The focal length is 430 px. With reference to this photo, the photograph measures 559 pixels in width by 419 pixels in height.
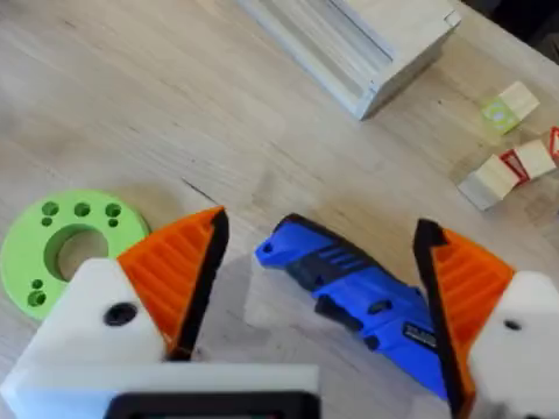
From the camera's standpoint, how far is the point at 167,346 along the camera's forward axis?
0.484 feet

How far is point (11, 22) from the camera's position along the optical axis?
351 millimetres

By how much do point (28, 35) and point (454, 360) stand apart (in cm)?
38.0

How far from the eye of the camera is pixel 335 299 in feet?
0.93

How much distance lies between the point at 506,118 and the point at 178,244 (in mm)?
317

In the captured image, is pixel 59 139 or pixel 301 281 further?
pixel 59 139

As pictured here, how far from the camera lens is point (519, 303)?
0.16 meters

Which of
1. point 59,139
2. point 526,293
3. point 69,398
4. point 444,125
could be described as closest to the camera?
point 69,398

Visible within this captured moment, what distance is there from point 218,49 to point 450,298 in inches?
11.49

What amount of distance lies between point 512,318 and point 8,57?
0.38 meters

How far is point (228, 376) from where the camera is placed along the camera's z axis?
0.393 feet

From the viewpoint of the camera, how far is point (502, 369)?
0.437ft

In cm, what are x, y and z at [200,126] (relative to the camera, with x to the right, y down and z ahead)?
(-6.2, -6.7, 34.5)

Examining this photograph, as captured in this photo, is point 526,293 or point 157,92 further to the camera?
point 157,92

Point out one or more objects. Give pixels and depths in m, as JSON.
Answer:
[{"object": "blue screwdriver", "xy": [354, 290], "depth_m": 0.280}]

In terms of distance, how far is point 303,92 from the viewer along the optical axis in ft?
1.20

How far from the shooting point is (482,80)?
395mm

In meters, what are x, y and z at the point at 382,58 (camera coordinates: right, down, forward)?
(0.083, -0.121, 0.335)
